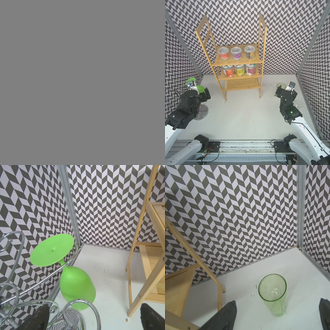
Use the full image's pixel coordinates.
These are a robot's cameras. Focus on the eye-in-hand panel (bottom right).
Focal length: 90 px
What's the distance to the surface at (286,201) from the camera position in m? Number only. 0.456
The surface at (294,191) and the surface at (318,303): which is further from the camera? surface at (294,191)
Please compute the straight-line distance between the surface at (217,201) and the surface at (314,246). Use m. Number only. 0.522
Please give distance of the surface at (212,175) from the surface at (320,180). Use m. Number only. 0.414
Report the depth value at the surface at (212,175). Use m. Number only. 0.398
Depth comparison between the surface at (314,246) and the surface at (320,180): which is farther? surface at (314,246)
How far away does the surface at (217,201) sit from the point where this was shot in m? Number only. 0.438
